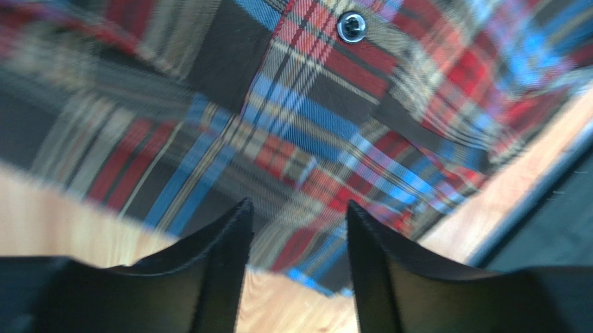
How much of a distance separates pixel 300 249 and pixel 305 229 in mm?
21

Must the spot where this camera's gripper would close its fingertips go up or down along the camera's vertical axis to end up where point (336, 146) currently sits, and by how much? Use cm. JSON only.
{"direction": "up", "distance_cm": 3.3}

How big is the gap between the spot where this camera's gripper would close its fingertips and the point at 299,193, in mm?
45

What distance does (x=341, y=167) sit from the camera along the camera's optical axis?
7.41 inches

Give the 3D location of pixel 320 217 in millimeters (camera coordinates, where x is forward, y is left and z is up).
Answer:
(209, -14, -33)

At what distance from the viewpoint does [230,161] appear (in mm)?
180

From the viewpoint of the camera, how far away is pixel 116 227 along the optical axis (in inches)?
7.55

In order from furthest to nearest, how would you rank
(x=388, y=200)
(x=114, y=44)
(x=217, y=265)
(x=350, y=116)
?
(x=388, y=200)
(x=350, y=116)
(x=114, y=44)
(x=217, y=265)

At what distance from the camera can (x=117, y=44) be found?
14.0 cm

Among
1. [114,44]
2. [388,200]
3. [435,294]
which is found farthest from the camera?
[388,200]

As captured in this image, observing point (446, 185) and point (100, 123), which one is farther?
point (446, 185)

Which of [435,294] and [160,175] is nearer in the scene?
[435,294]

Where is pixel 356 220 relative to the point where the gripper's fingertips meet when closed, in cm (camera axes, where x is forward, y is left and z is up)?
(-3.3, -2.3, -0.1)

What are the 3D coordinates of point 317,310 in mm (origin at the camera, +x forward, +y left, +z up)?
(271, -15, -127)

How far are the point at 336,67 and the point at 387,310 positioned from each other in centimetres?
12.5

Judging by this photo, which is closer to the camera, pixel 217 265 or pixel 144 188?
pixel 217 265

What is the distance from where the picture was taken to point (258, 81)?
15.8cm

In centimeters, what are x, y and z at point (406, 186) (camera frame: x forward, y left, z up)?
(20.8, -7.3, -1.2)

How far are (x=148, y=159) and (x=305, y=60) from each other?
10.4 centimetres

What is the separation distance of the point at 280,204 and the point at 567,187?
228 millimetres

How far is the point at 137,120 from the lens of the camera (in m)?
0.16

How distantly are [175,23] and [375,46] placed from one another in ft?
0.33

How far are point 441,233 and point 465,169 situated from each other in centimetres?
6.1

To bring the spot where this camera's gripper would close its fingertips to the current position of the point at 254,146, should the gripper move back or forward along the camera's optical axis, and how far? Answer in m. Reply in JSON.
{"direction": "forward", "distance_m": 0.025}

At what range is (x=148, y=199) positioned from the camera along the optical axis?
185 millimetres

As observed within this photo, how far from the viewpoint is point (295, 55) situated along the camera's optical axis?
15.5 centimetres

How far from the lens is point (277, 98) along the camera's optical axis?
163mm
